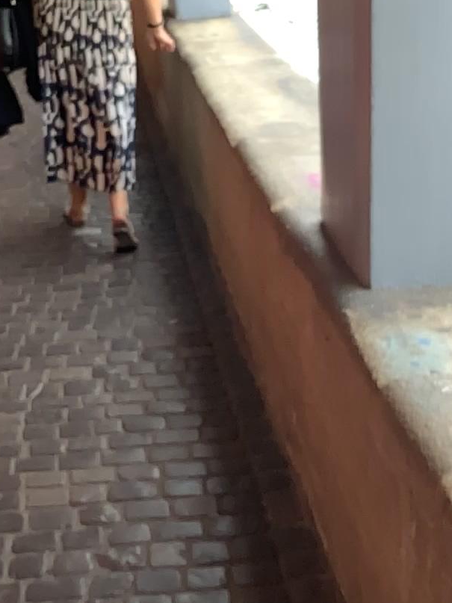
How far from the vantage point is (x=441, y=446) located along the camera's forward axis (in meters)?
1.79

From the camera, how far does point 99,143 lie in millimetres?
4565

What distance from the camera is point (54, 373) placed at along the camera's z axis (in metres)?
3.49

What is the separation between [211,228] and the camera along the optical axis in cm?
424

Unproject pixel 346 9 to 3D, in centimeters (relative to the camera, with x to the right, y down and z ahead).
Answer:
(22, -54, 220)

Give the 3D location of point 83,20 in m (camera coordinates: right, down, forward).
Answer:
(-0.53, -1.05, 4.43)

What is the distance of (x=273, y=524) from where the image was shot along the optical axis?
271 cm

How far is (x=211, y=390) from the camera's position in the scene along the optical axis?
338 cm

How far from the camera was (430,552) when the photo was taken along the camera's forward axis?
1.76 meters

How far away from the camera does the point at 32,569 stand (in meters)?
2.56

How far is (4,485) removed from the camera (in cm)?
288

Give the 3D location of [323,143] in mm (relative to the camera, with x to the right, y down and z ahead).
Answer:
(191, -308, 2345)
